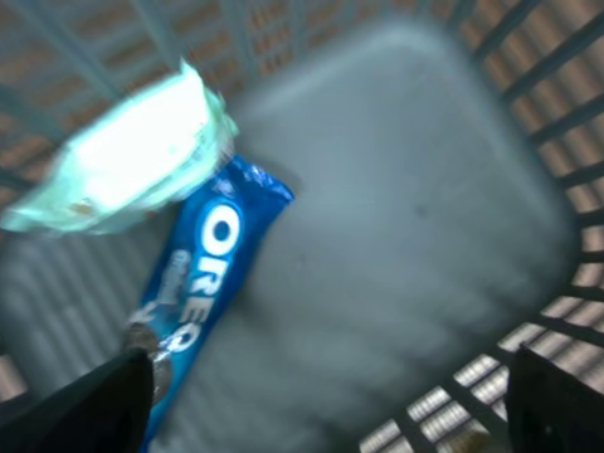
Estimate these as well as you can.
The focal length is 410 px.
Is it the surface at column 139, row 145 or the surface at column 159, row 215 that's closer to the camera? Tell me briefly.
Going with the surface at column 139, row 145.
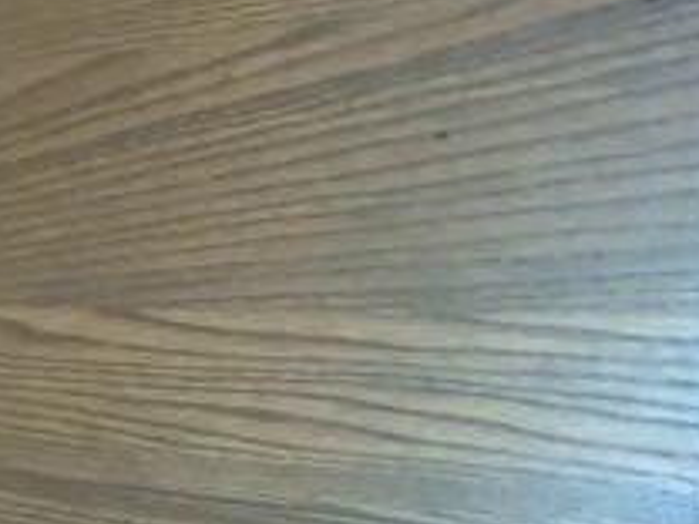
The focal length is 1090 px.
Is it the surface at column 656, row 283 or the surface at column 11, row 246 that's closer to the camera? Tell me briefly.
Going with the surface at column 656, row 283.
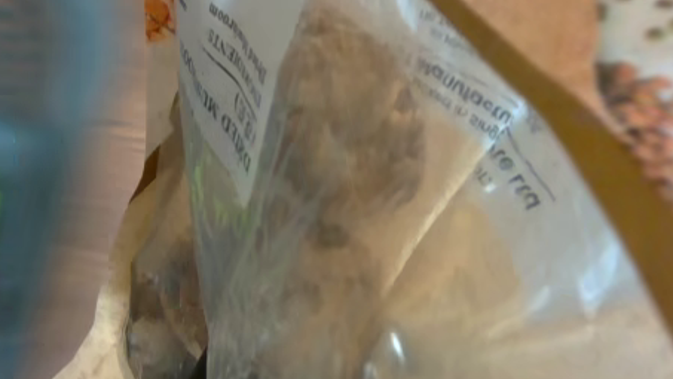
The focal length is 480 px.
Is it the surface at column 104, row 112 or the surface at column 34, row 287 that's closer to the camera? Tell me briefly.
Going with the surface at column 34, row 287.
